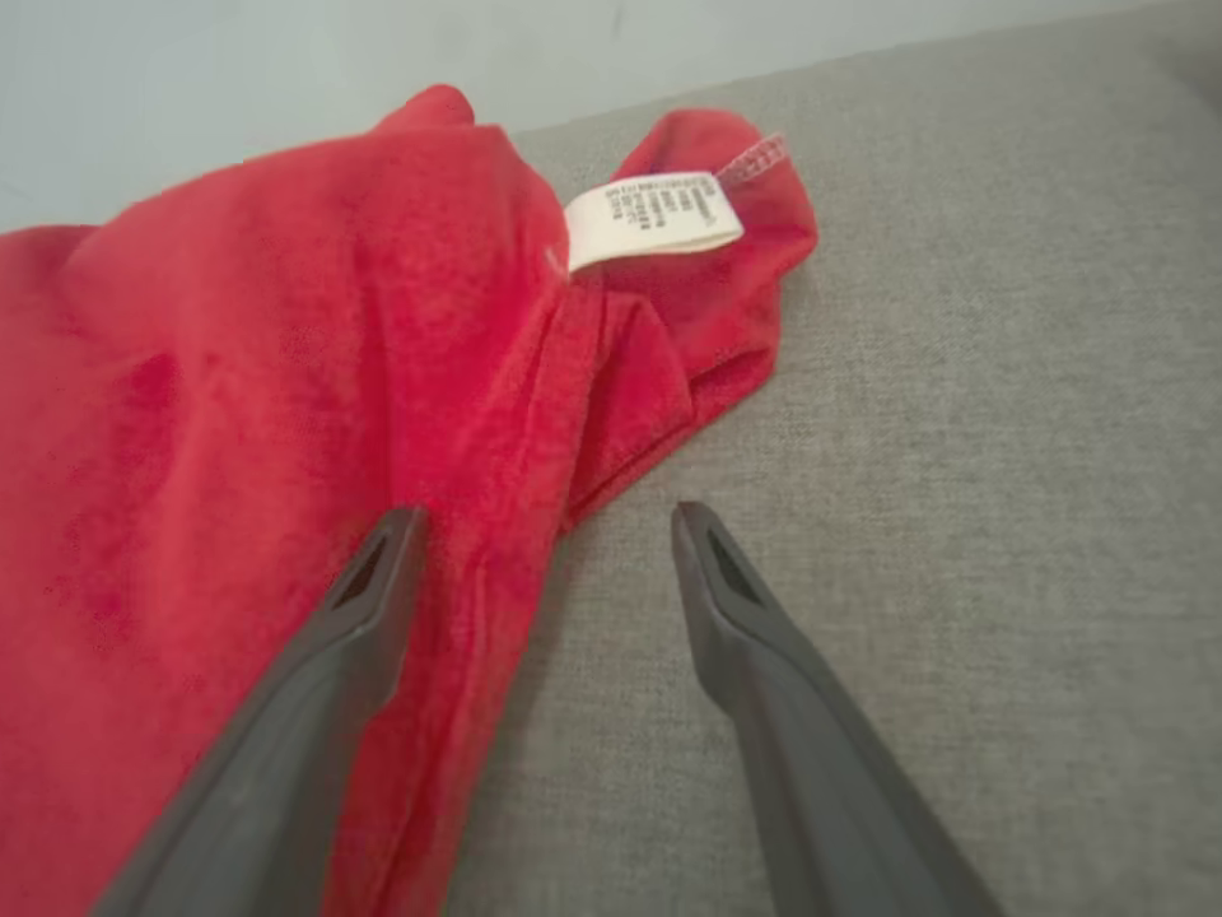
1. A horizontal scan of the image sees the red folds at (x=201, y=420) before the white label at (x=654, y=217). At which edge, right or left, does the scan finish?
Right.
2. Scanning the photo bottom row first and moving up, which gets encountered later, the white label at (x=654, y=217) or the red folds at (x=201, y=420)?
The white label.
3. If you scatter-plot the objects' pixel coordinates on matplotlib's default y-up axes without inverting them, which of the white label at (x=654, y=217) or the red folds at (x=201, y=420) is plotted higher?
The red folds.
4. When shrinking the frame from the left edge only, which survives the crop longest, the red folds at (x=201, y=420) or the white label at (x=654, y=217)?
The white label.
